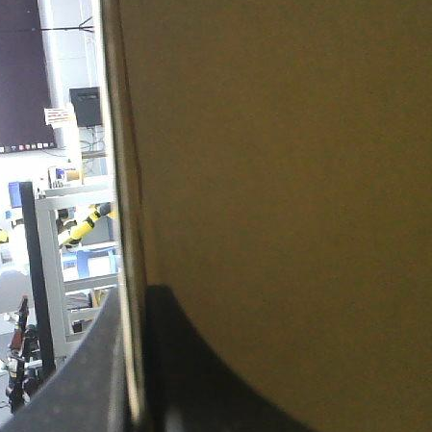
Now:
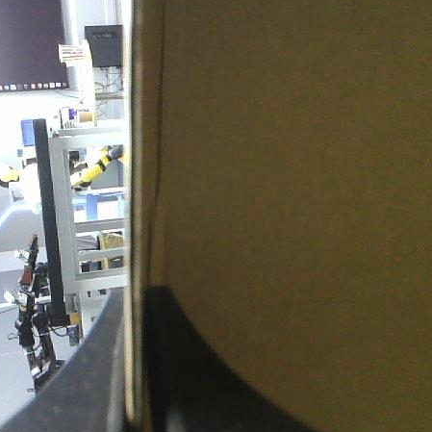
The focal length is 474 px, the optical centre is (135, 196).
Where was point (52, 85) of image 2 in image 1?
[39, 145]
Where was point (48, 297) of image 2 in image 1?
[39, 361]
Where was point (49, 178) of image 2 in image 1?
[36, 237]
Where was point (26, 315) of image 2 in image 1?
[17, 381]
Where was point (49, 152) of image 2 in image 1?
[36, 212]
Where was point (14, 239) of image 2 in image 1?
[4, 301]
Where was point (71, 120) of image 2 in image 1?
[59, 179]
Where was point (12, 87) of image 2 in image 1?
[1, 149]
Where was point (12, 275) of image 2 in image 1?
[1, 340]
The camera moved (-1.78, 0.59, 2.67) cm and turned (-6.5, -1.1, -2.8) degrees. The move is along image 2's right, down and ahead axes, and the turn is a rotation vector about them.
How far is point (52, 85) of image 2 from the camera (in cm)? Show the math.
Match in image 1: (39, 145)
Lens distortion: small
With the camera's turn undone = (39, 145) rotated by (6.5, 1.1, 2.8) degrees = (51, 85)
Disparity in x = 51 - 52 = -1 px, too small to triangulate
Estimated depth ~ 506.5 cm
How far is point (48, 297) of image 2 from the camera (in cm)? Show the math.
Match in image 1: (39, 361)
Lens distortion: small
With the camera's turn undone = (39, 361) rotated by (6.5, 1.1, 2.8) degrees = (45, 298)
Disparity in x = 45 - 48 = -3 px, too small to triangulate
Estimated depth ~ 201.6 cm
